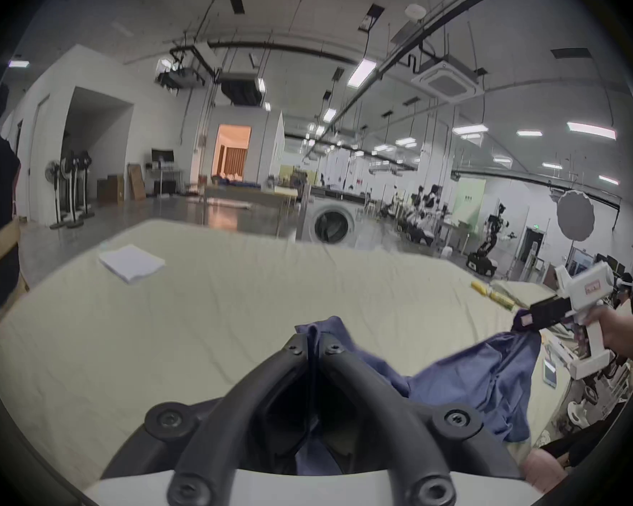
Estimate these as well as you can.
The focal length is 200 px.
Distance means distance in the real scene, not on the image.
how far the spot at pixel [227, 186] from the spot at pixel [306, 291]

138.9 centimetres

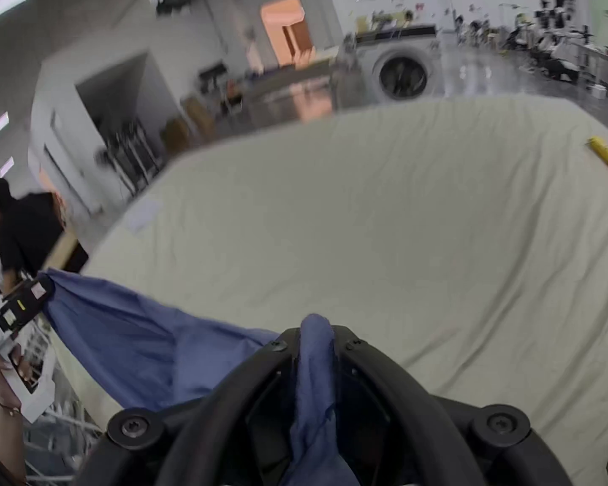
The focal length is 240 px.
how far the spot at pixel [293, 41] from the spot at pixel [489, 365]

725.9 centimetres

